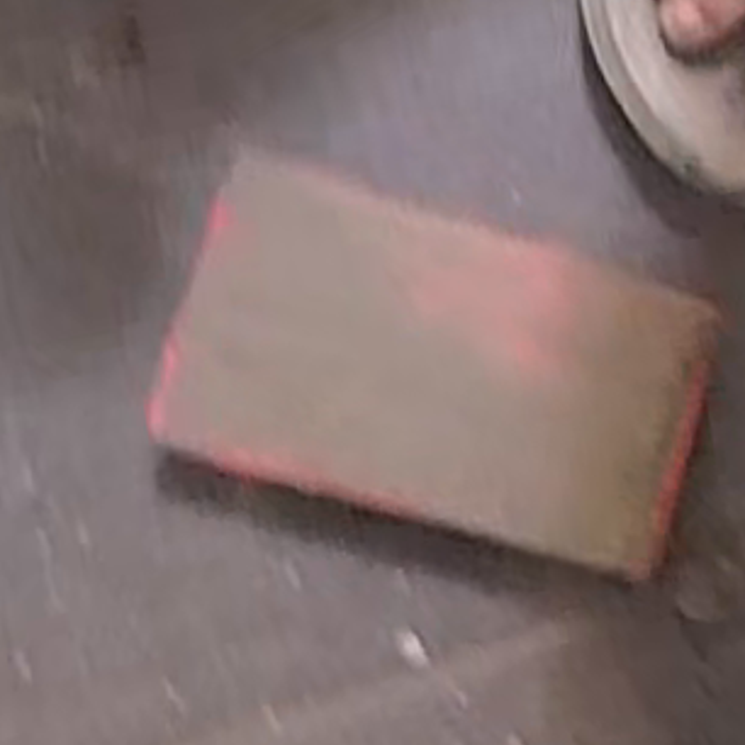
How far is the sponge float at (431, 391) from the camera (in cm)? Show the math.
Edges: (181, 297), (695, 438)
Actual span ≈ 16.1 cm
Span in pixels = sqrt((695 - 181)^2 + (438 - 297)^2) = 533 px
Focal length ≈ 1530 px
Depth = focal length * actual span / span in pixels = 1530 * 16.1 / 533 = 46.2 cm
